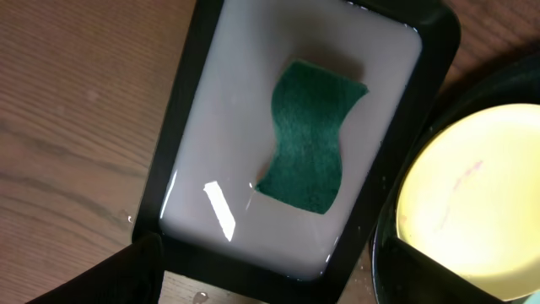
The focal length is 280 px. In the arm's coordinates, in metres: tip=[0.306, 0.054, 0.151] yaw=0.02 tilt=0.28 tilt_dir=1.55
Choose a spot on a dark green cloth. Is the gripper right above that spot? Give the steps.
Dark green cloth: pixel (315, 96)
Where the gripper would land: (268, 163)
Gap right in the image ≈ 0.036 m
Gap up in the image ≈ 0.055 m
Image right, in the arm's axes = (cos(yaw), sin(yaw)) = (cos(0.02), sin(0.02)) = (1.000, 0.020)
Image up, in the arm's axes = (-sin(yaw), cos(yaw)) = (-0.020, 1.000)
Move = gap right × image right + gap up × image up = 0.036 × (1.000, 0.020) + 0.055 × (-0.020, 1.000) = (0.035, 0.056) m
New position = tip + move = (0.306, 0.054) + (0.035, 0.056) = (0.341, 0.110) m
Distance to move = √(0.035² + 0.056²) = 0.066 m
Lined up (within 0.02 m)? 0.066 ≥ 0.02, so no
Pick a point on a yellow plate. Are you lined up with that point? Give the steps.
Yellow plate: pixel (467, 216)
Where the gripper would land: (268, 163)
Gap right in the image ≈ 0.190 m
Gap up in the image ≈ -0.054 m
Image right, in the arm's axes = (cos(yaw), sin(yaw)) = (cos(0.02), sin(0.02)) = (1.000, 0.020)
Image up, in the arm's axes = (-sin(yaw), cos(yaw)) = (-0.020, 1.000)
Move = gap right × image right + gap up × image up = 0.190 × (1.000, 0.020) + (-0.054) × (-0.020, 1.000) = (0.191, -0.050) m
New position = tip + move = (0.306, 0.054) + (0.191, -0.050) = (0.497, 0.004) m
Distance to move = √(0.191² + (-0.050)²) = 0.197 m
Lined up (within 0.02 m)? 0.197 ≥ 0.02, so no
